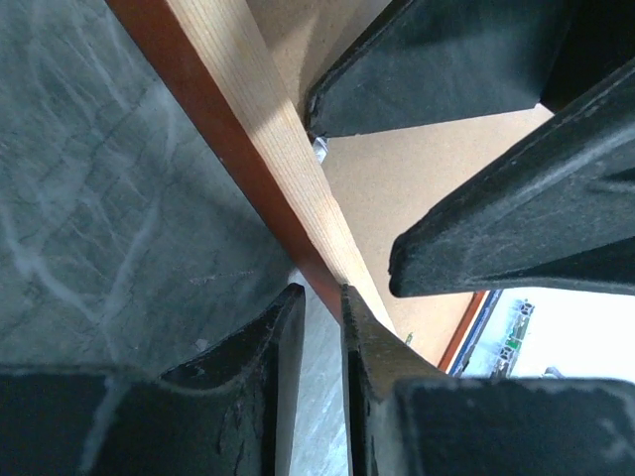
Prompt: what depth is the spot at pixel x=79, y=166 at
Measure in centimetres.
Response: Around 8.3 cm.

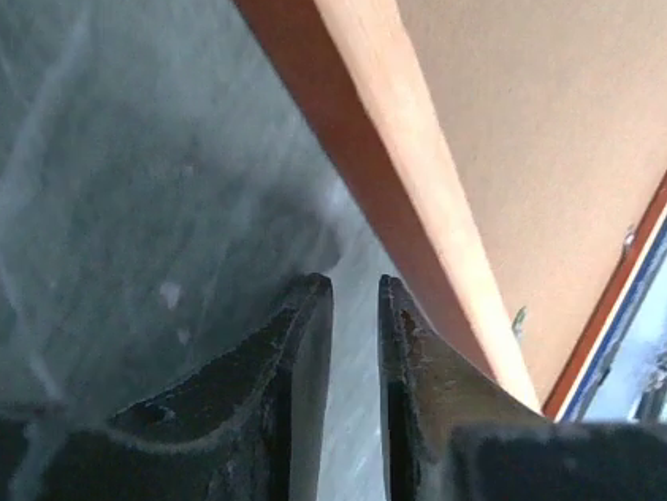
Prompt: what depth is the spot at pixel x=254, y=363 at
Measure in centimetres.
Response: Around 9.5 cm.

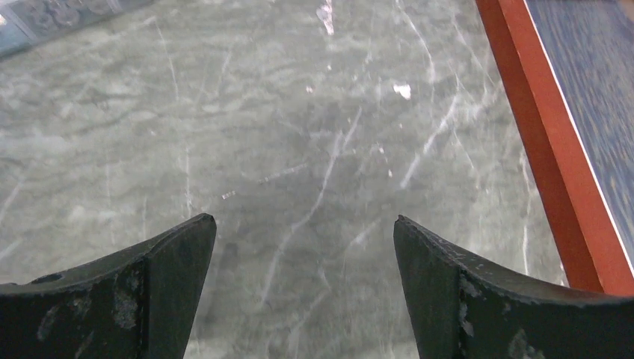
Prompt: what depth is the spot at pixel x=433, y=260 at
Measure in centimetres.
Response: Around 9.8 cm.

